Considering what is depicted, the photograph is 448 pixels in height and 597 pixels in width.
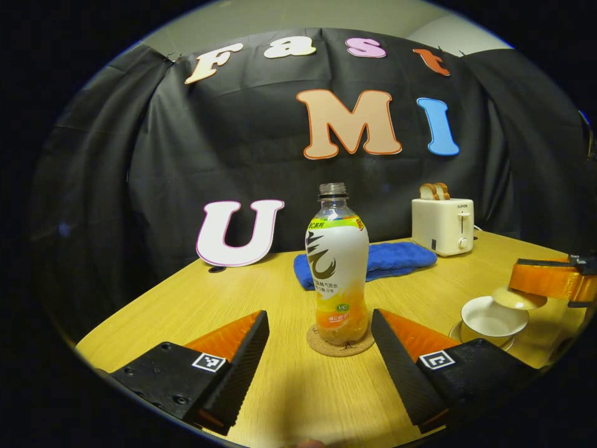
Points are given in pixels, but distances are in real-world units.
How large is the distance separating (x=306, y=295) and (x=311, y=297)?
0.037 ft

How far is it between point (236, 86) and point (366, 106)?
0.506m

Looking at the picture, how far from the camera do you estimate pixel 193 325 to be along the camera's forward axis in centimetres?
23.8

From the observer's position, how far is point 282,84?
0.567 m

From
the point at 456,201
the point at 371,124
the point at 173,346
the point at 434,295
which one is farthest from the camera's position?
the point at 371,124

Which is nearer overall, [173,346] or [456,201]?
[173,346]

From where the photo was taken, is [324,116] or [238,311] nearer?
[238,311]

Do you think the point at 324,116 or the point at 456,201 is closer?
the point at 456,201

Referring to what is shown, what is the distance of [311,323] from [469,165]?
0.858 meters

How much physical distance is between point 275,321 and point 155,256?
681 mm

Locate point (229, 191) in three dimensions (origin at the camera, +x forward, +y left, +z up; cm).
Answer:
(64.9, 24.0, 12.7)

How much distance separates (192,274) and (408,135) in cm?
85.6

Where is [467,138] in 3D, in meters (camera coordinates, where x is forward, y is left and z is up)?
(0.530, -0.695, 0.422)

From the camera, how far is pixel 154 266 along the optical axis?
0.653 meters

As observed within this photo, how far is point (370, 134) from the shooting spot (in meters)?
0.575

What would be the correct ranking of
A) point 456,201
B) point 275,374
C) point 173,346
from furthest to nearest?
point 456,201 → point 275,374 → point 173,346

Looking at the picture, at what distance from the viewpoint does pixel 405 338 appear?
0.085 m

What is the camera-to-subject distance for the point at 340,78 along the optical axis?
1.790ft

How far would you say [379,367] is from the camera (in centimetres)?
13.7

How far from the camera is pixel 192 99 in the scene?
58.7cm

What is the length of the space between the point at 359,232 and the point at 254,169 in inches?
21.99

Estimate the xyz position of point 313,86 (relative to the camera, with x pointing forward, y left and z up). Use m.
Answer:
(0.560, -0.038, 0.566)

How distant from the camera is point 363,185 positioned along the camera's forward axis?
0.614 metres
